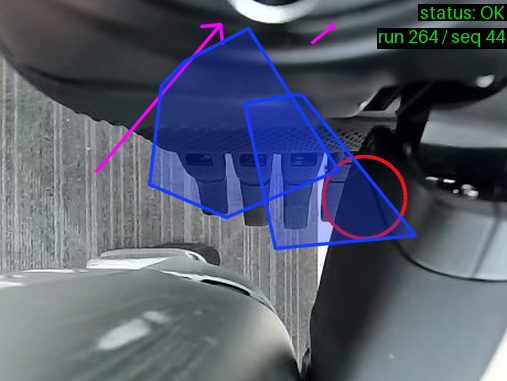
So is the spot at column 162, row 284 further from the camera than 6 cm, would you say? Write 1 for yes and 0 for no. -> 1
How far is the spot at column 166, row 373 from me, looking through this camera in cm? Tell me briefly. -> It's 7.2 cm away.
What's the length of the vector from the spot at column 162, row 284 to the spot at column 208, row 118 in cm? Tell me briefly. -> It's about 5.5 cm.
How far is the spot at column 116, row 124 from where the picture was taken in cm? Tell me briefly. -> 7.4 cm, roughly.
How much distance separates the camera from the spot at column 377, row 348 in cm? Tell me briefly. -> Roughly 6.5 cm.
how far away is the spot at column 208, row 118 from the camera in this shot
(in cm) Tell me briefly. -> Looks like 6.9 cm.
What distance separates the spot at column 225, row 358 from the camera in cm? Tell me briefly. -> That's 8.2 cm.
